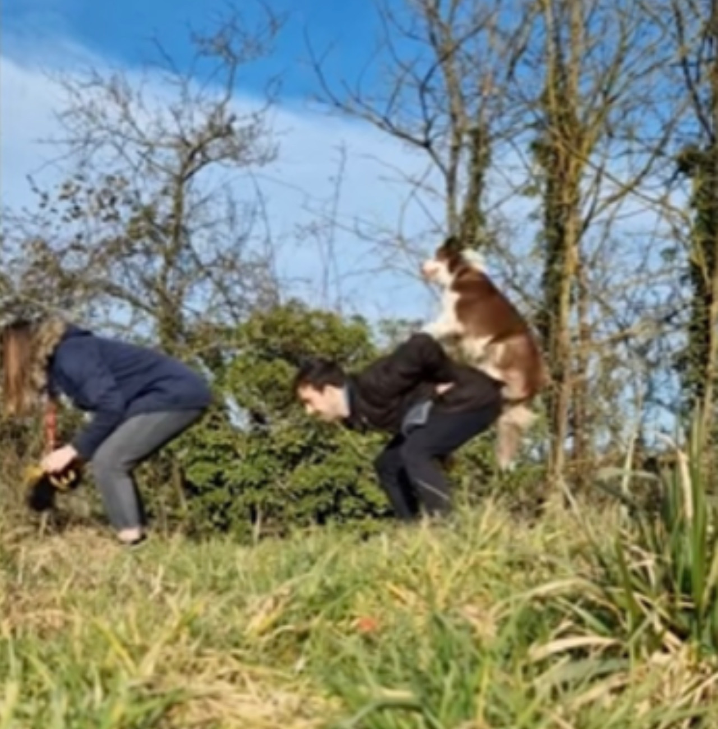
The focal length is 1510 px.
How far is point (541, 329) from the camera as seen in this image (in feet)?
52.3

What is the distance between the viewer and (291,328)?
14.0m

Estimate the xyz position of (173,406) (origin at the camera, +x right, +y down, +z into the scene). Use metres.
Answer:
(-0.98, 0.22, 8.00)

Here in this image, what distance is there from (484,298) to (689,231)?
27.4 ft

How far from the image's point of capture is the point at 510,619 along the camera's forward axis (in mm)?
3936

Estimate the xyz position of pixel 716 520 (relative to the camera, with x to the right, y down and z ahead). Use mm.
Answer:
(989, 433, 4191)

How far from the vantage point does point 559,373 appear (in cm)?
1543

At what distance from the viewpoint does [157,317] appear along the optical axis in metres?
15.5

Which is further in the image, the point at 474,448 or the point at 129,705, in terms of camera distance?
the point at 474,448

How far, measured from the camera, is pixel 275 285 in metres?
15.7

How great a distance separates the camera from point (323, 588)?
462 centimetres

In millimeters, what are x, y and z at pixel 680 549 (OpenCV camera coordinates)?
(857, 492, 4031)

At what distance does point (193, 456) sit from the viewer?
1386 centimetres

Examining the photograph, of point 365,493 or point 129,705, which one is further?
point 365,493

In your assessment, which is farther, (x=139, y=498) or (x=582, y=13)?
(x=582, y=13)

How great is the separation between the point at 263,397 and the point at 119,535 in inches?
231

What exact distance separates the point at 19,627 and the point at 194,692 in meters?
1.10

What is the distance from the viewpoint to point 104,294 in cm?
1544

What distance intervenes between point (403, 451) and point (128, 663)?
4158mm

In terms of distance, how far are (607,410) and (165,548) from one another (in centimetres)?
932

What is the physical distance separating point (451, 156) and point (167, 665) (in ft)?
42.6

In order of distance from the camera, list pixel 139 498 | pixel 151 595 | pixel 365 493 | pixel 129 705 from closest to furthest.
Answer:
pixel 129 705 < pixel 151 595 < pixel 139 498 < pixel 365 493

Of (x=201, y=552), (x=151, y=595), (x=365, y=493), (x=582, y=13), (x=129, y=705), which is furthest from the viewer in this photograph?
(x=582, y=13)
